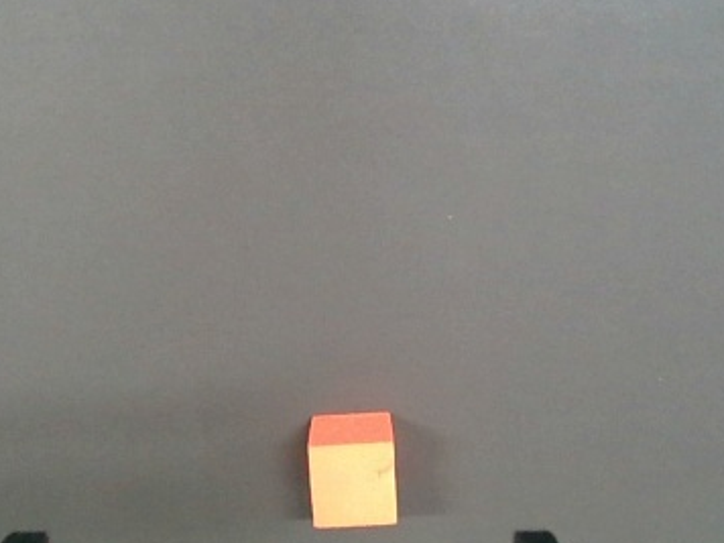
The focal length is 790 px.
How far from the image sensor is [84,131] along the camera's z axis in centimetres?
56.9

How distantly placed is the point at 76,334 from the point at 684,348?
0.463 meters

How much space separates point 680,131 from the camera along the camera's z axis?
0.577 metres

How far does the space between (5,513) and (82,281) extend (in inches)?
8.13

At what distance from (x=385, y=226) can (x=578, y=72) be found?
17.5 cm

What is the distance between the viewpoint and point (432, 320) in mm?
598

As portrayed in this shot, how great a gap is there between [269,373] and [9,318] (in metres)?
0.206

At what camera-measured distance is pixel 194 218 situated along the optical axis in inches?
22.89

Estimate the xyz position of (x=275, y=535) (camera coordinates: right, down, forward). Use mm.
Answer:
(-70, 212, 625)

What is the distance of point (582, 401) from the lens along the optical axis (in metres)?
0.610

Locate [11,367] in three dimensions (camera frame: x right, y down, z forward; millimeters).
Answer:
(-274, 75, 599)

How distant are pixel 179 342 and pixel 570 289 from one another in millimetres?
297

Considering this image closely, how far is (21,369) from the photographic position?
0.599m

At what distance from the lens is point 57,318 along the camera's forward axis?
0.592 m

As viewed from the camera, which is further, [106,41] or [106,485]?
[106,485]

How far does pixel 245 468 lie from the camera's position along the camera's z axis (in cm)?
61.5

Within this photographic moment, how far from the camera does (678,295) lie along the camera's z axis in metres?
0.598

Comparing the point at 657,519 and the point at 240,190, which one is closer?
the point at 240,190

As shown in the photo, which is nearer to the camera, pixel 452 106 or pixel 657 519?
pixel 452 106

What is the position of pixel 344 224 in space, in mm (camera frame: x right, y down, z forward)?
(-13, -34, 584)

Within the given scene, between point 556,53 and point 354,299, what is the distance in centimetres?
22.8
